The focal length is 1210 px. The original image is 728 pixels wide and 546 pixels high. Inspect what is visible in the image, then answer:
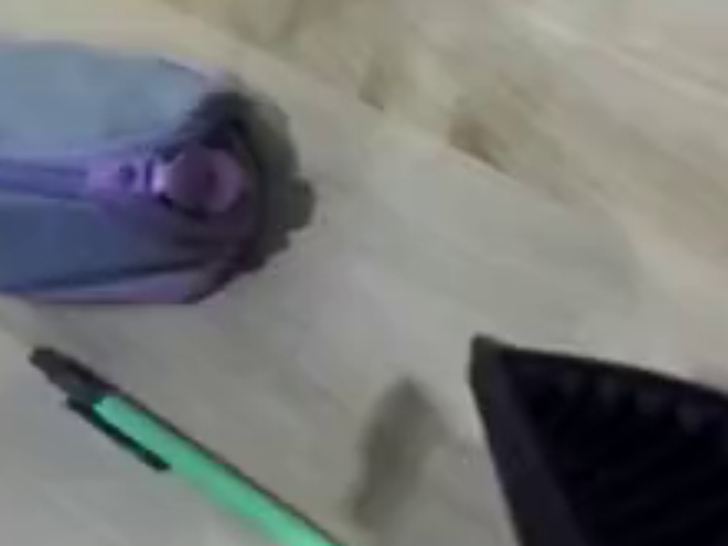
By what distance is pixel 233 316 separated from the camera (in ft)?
1.390

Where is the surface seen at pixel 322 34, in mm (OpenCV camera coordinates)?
(-15, -83, 425)

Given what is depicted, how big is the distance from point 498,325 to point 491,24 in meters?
0.100

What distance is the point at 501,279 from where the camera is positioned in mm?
406

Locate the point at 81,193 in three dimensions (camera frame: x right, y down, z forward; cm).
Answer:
(-8.2, -2.3, 34.4)

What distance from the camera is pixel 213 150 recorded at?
364 mm

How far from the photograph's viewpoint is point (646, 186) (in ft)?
1.310

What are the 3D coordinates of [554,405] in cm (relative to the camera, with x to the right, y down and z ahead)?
(2.5, 1.8, 16.7)

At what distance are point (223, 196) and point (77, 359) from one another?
0.347ft

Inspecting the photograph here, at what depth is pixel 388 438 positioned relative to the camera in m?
0.410

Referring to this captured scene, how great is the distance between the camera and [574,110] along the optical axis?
0.406 m

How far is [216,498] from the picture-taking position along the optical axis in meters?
0.413

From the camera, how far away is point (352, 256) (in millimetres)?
417

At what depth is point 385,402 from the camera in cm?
41.0

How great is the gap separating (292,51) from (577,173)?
106 mm

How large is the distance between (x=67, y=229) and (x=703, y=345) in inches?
7.81

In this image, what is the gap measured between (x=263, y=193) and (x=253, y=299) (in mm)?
37

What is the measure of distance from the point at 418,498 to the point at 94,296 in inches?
5.06
